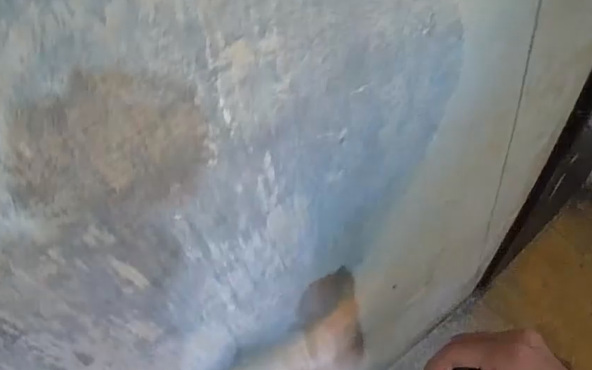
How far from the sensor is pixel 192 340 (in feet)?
1.292

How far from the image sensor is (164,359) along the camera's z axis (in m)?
0.380

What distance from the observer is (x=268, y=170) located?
30.8cm

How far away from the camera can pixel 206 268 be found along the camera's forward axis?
0.338 m

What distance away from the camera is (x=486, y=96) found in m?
0.455

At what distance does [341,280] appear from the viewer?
540mm

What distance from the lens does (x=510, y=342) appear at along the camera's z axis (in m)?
0.233

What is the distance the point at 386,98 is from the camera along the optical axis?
338mm

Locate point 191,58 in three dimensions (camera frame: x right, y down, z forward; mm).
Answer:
(-53, -64, 209)

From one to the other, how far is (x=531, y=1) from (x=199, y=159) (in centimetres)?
36.4

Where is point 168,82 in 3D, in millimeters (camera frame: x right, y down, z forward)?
(-65, -53, 209)

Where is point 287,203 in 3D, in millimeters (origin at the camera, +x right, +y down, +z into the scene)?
(-7, 15, 349)

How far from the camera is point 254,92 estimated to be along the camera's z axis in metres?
0.252
